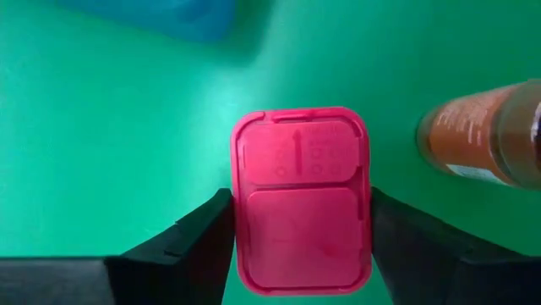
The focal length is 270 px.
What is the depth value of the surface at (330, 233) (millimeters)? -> 94 mm
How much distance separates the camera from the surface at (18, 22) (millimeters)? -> 179 mm
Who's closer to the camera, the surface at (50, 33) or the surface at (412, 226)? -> The surface at (412, 226)
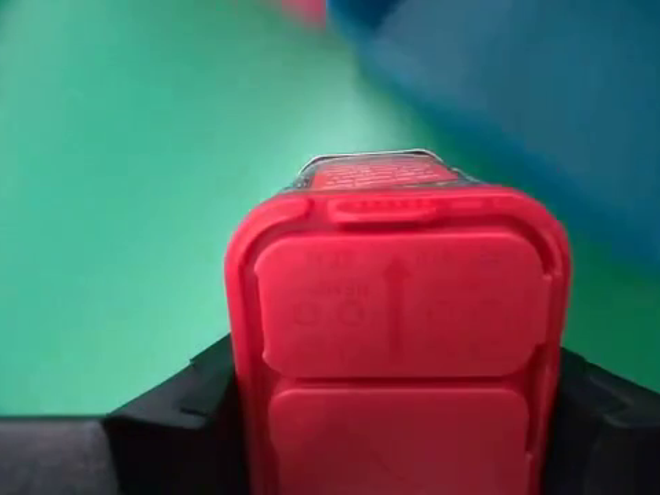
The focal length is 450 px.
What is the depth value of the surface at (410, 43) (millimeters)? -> 210 mm
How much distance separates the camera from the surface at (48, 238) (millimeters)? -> 237 mm
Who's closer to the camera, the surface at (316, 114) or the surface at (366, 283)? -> The surface at (366, 283)
